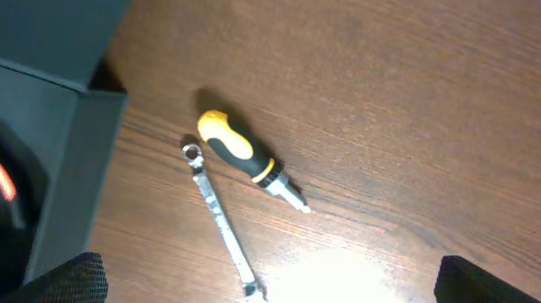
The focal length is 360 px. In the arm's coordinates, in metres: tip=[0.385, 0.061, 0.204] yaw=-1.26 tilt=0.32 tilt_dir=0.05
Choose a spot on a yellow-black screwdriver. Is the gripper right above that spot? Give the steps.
Yellow-black screwdriver: at (231, 140)
Where the gripper would land: (250, 160)
Offset right in the picture ≈ -0.015 m
Offset up in the picture ≈ 0.016 m
Picture right, in the arm's axes = (cos(yaw), sin(yaw)) = (cos(-1.26), sin(-1.26)) = (0.306, -0.952)
Picture up, in the arm's axes = (-sin(yaw), cos(yaw)) = (0.952, 0.306)
Move = offset right · picture right + offset up · picture up = -0.015 · (0.306, -0.952) + 0.016 · (0.952, 0.306) = (0.011, 0.019) m
Goal = tip + move = (0.385, 0.061) + (0.011, 0.019) = (0.396, 0.080) m
Length of the move = √(0.011² + 0.019²) = 0.022 m
Lined up (within 0.02 m)? 0.022 ≥ 0.02, so no
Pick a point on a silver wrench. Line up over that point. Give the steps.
Silver wrench: at (192, 151)
Where the gripper would land: (250, 160)
Offset right in the picture ≈ -0.048 m
Offset up in the picture ≈ 0.004 m
Picture right, in the arm's axes = (cos(yaw), sin(yaw)) = (cos(-1.26), sin(-1.26)) = (0.306, -0.952)
Picture up, in the arm's axes = (-sin(yaw), cos(yaw)) = (0.952, 0.306)
Move = offset right · picture right + offset up · picture up = -0.048 · (0.306, -0.952) + 0.004 · (0.952, 0.306) = (-0.011, 0.047) m
Goal = tip + move = (0.385, 0.061) + (-0.011, 0.047) = (0.374, 0.108) m
Length of the move = √((-0.011)² + 0.047²) = 0.048 m
Lined up to begin with (within 0.02 m)? 0.048 ≥ 0.02, so no
